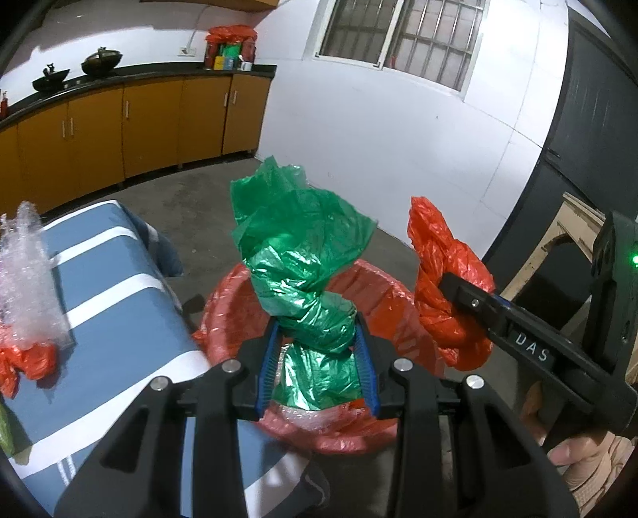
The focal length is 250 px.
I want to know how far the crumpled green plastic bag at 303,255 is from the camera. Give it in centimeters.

10.1 centimeters

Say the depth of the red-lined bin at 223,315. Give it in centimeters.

23.4 centimeters

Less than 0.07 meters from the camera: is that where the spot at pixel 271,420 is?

no

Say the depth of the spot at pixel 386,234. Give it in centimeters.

146.9 centimeters

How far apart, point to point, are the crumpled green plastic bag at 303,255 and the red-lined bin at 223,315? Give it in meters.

0.171 meters

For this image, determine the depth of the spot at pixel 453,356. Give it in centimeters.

15.0 centimeters

